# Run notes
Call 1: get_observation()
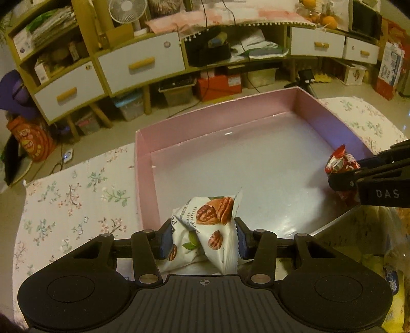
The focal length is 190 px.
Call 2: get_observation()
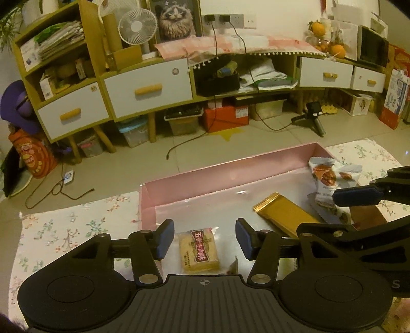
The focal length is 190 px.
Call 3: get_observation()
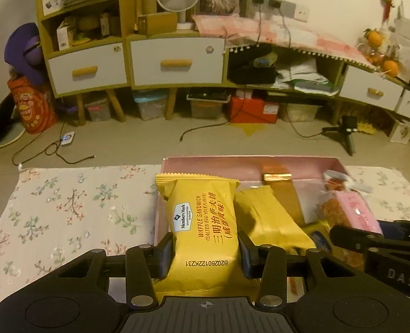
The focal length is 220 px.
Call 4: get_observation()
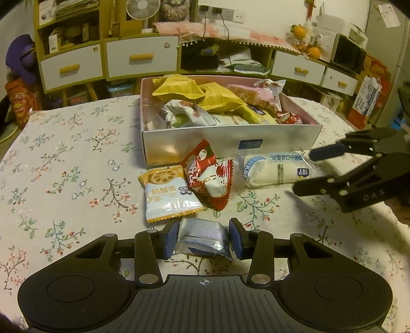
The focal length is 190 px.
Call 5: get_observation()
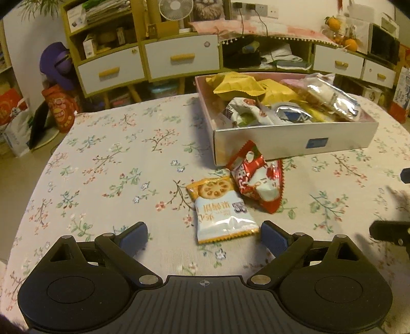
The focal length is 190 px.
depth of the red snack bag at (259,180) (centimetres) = 16.0
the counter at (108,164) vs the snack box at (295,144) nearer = snack box
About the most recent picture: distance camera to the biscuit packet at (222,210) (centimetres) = 16.3
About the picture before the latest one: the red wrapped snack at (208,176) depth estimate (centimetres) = 17.4
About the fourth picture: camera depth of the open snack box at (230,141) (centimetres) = 21.7
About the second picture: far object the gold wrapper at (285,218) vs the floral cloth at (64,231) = floral cloth
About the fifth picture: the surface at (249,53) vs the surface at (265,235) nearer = surface at (265,235)
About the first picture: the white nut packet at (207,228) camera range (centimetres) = 12.7
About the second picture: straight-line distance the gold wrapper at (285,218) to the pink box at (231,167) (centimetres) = 9.0
